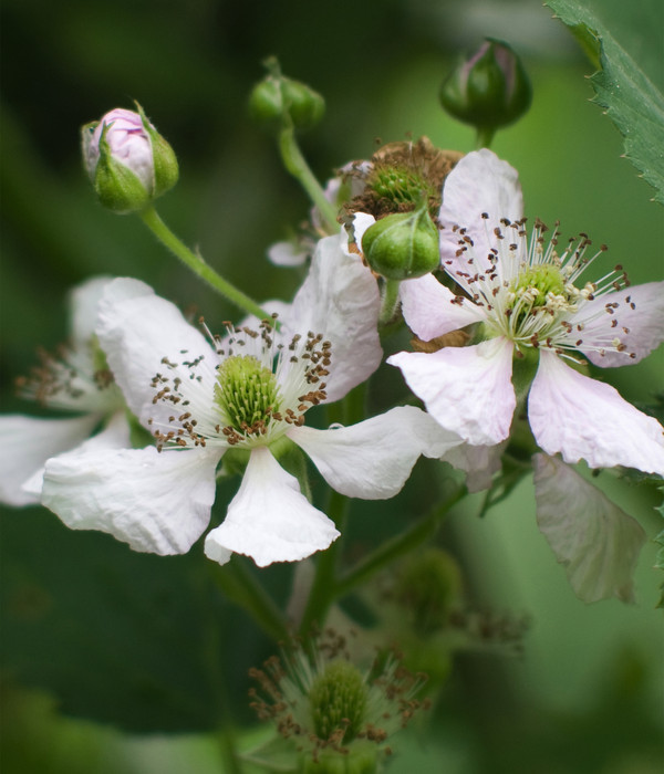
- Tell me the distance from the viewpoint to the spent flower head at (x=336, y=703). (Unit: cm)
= 13.4
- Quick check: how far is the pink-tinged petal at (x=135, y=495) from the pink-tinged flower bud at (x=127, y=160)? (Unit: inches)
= 1.1
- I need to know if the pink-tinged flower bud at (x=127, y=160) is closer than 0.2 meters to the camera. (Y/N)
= Y
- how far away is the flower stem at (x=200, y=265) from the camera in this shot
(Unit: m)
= 0.134
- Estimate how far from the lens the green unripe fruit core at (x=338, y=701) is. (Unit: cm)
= 13.4
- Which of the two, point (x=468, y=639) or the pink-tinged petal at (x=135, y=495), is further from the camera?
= point (x=468, y=639)
